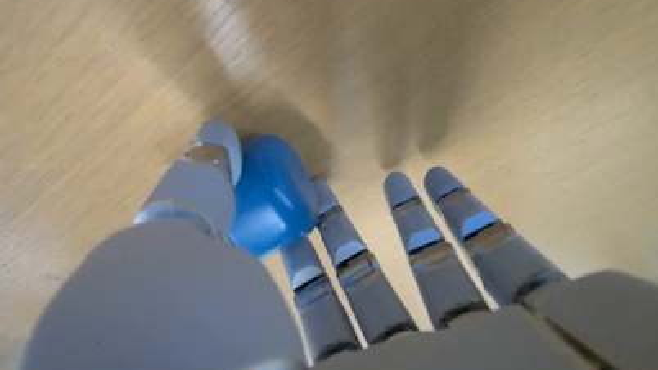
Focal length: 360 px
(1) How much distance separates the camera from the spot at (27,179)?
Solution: 14.1 cm
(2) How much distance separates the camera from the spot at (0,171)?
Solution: 13.6 cm
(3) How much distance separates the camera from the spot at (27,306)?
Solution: 20.5 cm
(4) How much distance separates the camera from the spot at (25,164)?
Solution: 13.6 cm
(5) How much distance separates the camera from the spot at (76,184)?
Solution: 14.9 cm
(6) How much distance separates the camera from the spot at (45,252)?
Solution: 17.4 cm
